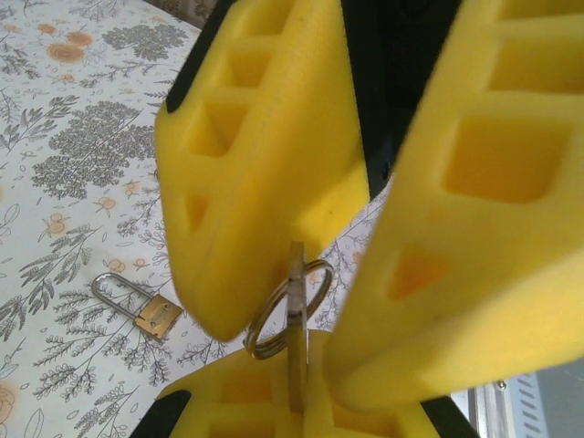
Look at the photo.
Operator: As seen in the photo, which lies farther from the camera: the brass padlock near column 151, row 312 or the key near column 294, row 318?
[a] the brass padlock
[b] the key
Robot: [a] the brass padlock
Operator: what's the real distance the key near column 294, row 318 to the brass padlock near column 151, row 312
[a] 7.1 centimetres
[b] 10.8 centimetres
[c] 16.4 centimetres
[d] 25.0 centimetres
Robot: [d] 25.0 centimetres
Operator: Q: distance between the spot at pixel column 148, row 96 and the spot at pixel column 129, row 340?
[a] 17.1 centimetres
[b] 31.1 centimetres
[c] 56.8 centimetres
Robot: [b] 31.1 centimetres
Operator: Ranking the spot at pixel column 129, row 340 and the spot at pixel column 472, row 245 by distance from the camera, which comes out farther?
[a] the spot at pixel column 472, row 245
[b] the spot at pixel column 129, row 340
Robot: [b] the spot at pixel column 129, row 340
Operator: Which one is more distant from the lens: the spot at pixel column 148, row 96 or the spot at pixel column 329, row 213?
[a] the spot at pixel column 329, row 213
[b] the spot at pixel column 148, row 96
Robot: [b] the spot at pixel column 148, row 96
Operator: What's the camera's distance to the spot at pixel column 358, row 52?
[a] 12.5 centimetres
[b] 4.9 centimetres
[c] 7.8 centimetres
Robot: [c] 7.8 centimetres
